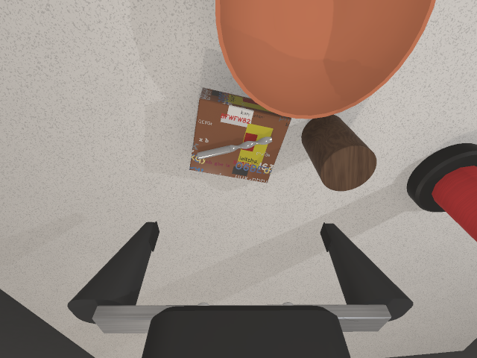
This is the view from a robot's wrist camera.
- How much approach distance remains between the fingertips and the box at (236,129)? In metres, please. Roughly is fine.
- 0.09m
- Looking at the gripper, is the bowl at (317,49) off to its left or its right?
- right
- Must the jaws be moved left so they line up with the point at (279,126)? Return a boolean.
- false
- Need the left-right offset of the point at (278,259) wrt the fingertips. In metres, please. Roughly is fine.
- 0.06m to the right
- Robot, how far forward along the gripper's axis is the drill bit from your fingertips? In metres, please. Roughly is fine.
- 0.09m
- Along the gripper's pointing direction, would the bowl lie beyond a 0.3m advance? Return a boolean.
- false
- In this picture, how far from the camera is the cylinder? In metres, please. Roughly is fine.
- 0.19m
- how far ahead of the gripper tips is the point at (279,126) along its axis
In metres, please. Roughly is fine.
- 0.10m
